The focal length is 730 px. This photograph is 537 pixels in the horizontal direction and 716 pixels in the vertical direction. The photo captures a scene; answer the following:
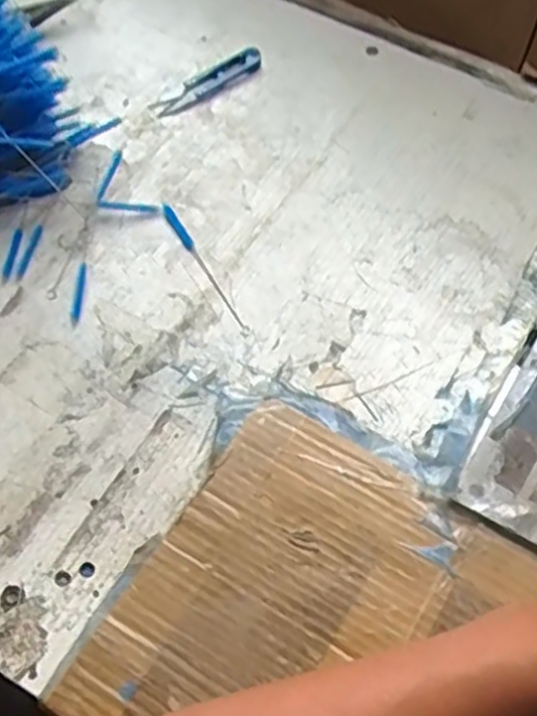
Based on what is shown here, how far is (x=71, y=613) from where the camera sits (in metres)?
0.41

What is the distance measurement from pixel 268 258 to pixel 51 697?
1.053ft

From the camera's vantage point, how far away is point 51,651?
15.49 inches

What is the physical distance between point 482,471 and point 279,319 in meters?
0.17

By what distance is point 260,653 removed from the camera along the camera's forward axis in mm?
388

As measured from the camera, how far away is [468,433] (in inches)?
17.91

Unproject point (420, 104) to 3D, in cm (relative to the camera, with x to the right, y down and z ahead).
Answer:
(12.6, -20.7, 61.9)

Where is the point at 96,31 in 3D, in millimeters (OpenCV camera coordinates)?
(-151, -286, 684)

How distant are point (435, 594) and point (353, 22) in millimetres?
513

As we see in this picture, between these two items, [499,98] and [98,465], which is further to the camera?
[499,98]

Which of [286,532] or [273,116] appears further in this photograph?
[273,116]

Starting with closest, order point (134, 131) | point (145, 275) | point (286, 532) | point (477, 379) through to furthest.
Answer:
point (286, 532)
point (477, 379)
point (145, 275)
point (134, 131)

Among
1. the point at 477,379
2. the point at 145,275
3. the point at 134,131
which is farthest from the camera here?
the point at 134,131

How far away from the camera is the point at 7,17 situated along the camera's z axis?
542 millimetres

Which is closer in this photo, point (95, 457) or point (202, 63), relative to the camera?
point (95, 457)

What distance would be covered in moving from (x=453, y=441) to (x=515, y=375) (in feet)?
0.21

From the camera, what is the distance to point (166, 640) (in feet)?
1.29

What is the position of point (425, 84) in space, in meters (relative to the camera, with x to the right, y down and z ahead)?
(0.133, -0.228, 0.636)

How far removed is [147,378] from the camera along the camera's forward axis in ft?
1.59

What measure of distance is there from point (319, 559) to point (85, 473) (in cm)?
15.5

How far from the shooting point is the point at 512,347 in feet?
1.62

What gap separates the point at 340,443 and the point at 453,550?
0.310ft

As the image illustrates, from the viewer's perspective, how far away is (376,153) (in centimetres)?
59.7
